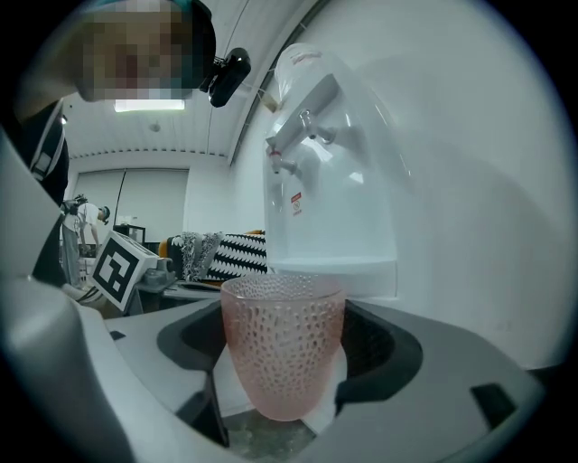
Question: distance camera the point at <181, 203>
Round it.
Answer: 249 centimetres.

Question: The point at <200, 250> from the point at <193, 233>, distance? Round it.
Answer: 8 centimetres.

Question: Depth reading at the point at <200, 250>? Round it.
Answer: 49 centimetres.

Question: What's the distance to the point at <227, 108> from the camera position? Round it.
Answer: 178 centimetres.

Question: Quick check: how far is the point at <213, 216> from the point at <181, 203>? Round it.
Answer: 82 centimetres.

